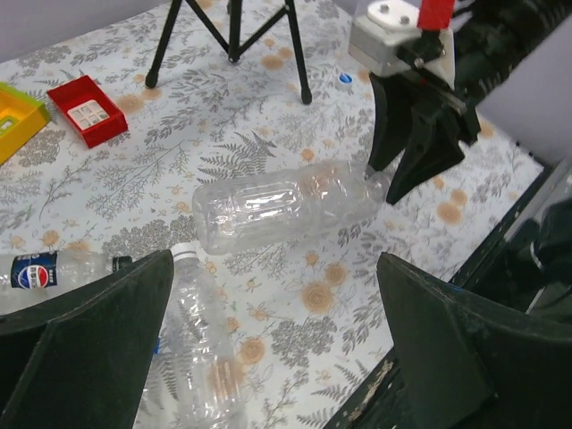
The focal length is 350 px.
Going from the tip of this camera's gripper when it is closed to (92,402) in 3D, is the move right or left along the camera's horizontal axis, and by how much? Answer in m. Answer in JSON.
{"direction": "left", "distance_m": 0.046}

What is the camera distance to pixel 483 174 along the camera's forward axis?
0.60m

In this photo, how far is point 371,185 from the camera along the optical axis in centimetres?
32.7

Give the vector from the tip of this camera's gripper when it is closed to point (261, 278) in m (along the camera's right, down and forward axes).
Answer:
(-0.021, 0.060, 0.305)

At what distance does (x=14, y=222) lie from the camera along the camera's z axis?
1.435ft

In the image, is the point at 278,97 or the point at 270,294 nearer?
the point at 270,294

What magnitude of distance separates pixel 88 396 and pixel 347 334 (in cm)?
39.1

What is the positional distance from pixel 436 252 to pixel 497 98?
37.7 centimetres

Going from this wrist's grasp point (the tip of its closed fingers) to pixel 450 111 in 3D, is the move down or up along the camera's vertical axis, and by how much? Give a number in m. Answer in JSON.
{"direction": "up", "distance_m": 0.099}

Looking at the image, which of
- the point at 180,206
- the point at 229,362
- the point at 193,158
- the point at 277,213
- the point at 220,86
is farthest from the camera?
the point at 220,86

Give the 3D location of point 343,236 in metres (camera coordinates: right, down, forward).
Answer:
(0.092, 0.027, 0.501)

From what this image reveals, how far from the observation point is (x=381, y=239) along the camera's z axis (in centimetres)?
50.8

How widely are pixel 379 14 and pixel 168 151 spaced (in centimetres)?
37.6

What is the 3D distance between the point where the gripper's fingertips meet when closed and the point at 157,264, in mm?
48

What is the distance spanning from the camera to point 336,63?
2.181ft

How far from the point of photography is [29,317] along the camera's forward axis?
7.8cm

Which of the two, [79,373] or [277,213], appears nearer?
[79,373]

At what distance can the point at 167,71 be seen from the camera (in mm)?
590

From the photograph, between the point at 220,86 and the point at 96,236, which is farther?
the point at 220,86

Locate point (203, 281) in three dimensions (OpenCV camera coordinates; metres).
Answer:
(-0.094, 0.079, 0.438)

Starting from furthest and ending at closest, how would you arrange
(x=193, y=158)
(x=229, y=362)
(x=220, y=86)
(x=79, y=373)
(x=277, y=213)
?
1. (x=220, y=86)
2. (x=193, y=158)
3. (x=229, y=362)
4. (x=277, y=213)
5. (x=79, y=373)

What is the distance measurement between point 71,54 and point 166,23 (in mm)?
204

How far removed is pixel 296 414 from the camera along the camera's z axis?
0.39 meters

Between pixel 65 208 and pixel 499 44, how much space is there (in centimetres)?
50.0

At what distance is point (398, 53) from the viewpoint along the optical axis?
217mm

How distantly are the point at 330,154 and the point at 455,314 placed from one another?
0.50 m

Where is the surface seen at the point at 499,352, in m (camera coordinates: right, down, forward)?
(0.042, 0.026, 0.066)
